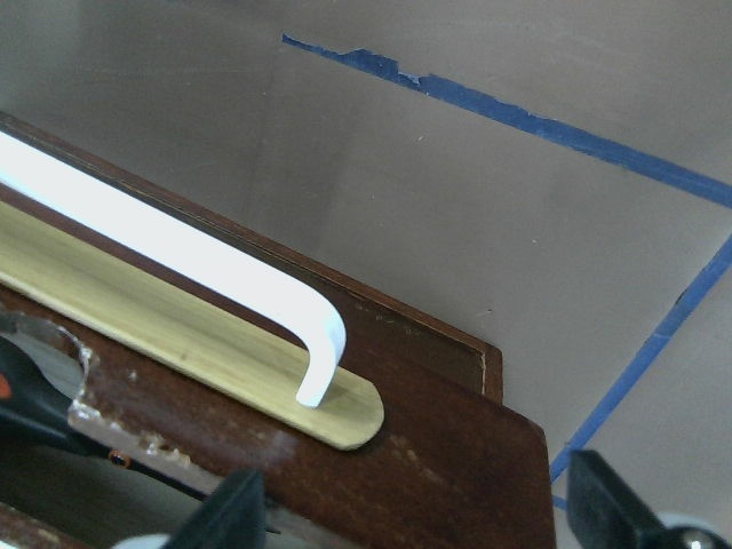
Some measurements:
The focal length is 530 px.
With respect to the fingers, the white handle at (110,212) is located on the left.
